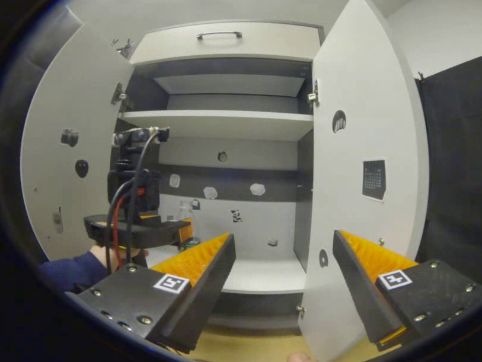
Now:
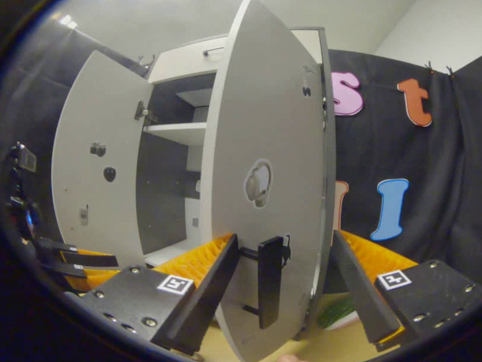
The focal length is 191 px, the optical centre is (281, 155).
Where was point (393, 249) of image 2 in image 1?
hidden
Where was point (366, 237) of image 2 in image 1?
hidden
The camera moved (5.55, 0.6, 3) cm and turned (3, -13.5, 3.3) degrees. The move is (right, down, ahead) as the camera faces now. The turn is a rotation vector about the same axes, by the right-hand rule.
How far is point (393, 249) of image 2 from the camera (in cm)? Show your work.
Same point in image 1: hidden, so can't triangulate
Estimated depth ≈ 66.3 cm
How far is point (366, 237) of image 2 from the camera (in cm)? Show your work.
Same point in image 1: hidden, so can't triangulate
Estimated depth ≈ 68.7 cm
